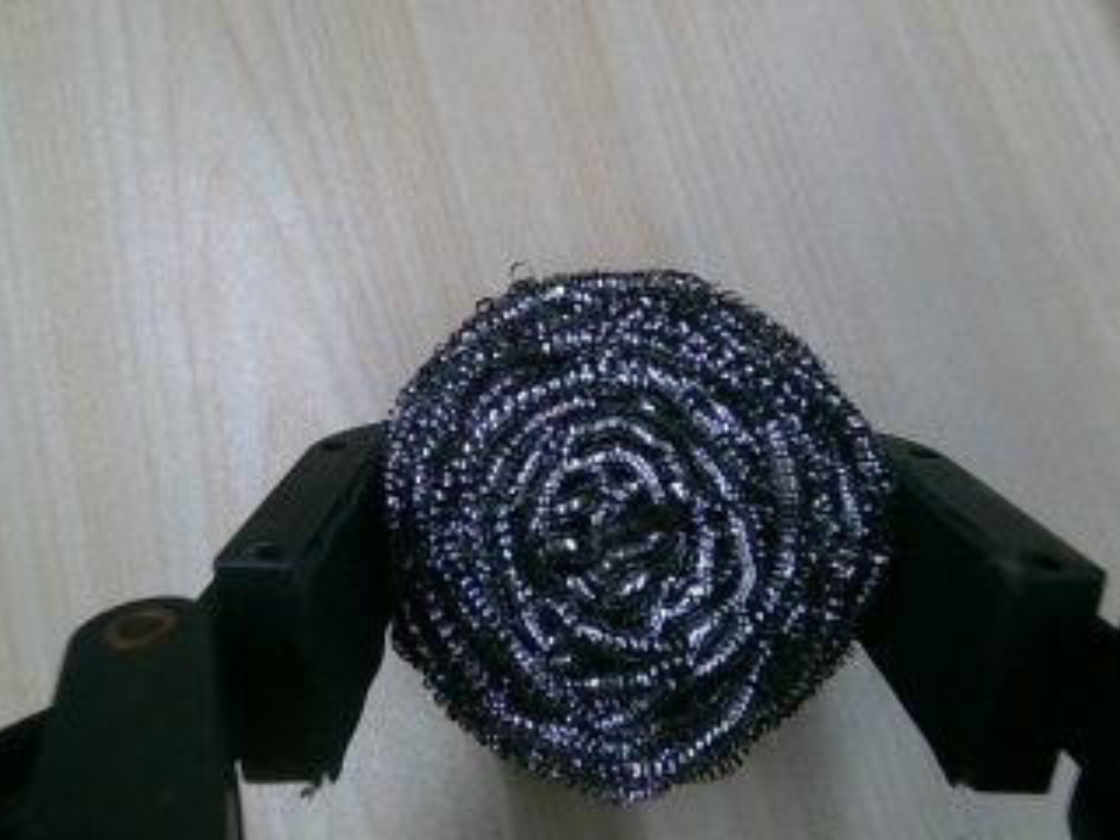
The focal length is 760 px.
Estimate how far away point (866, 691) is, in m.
0.115
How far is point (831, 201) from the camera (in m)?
0.125
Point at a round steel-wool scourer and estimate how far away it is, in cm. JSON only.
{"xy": [638, 484], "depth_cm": 6.6}
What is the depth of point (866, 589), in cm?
7.3
